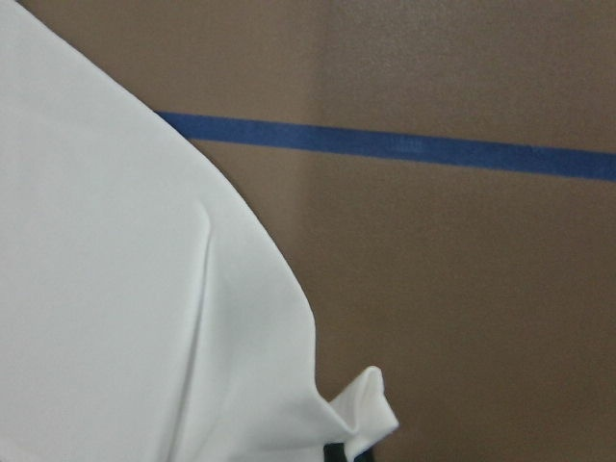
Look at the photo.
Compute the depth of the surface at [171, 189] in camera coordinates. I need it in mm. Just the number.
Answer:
184
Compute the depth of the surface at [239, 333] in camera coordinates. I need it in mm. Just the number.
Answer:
178
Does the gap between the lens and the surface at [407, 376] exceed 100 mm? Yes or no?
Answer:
yes
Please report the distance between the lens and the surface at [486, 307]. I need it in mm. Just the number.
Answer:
166
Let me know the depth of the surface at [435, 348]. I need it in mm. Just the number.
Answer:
167
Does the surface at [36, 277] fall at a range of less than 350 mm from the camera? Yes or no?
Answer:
yes
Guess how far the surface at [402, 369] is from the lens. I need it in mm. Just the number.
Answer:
169
